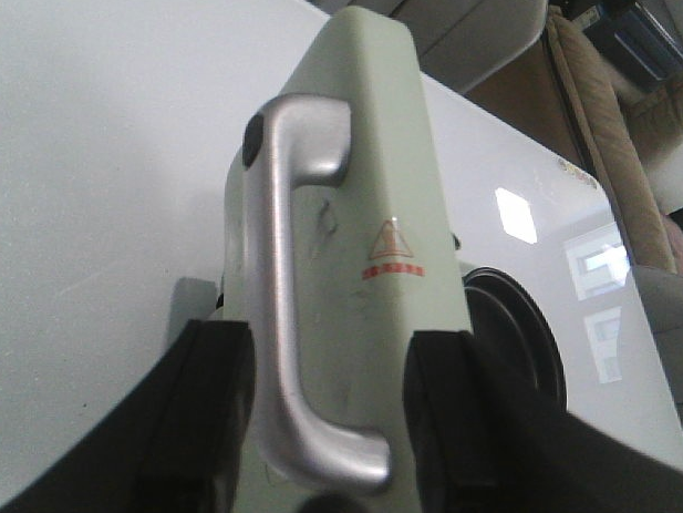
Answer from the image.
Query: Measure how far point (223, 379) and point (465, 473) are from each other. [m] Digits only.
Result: 0.042
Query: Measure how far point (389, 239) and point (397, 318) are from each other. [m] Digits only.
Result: 0.029
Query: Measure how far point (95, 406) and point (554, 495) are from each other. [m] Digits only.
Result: 0.320
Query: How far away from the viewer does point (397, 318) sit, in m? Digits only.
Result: 0.179
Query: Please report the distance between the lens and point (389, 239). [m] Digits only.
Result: 0.191
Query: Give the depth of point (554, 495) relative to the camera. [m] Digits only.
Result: 0.070
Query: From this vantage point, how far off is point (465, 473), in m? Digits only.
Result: 0.079
